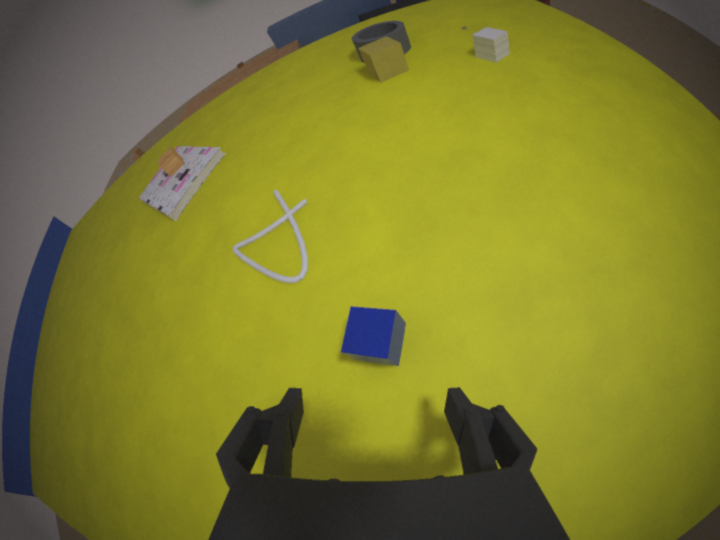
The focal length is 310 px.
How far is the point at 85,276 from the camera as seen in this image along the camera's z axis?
57.0 centimetres

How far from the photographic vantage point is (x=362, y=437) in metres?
0.212

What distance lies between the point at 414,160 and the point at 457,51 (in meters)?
0.277

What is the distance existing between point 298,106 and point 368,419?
48.7cm

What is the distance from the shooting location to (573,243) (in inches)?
8.48

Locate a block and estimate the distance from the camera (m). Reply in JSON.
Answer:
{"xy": [374, 335], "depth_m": 0.209}

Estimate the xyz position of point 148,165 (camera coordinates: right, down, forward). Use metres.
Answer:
(-0.593, -0.293, 0.678)

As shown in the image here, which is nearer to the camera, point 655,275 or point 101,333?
point 655,275

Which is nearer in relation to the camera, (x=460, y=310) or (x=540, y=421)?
(x=540, y=421)

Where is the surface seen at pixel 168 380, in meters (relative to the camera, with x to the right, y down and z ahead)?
(-0.236, 0.136, 0.308)

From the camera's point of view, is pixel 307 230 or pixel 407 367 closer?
pixel 407 367

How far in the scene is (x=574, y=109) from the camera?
272mm

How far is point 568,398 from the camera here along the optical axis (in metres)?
0.170

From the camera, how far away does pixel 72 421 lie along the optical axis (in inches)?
14.34

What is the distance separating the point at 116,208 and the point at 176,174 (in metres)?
0.354

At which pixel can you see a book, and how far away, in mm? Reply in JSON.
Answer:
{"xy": [182, 181], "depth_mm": 478}

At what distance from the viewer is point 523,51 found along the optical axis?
1.151 ft

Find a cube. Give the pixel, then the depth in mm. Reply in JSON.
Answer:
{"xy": [384, 59], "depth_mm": 385}

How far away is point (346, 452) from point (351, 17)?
2047 millimetres

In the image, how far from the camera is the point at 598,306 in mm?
187
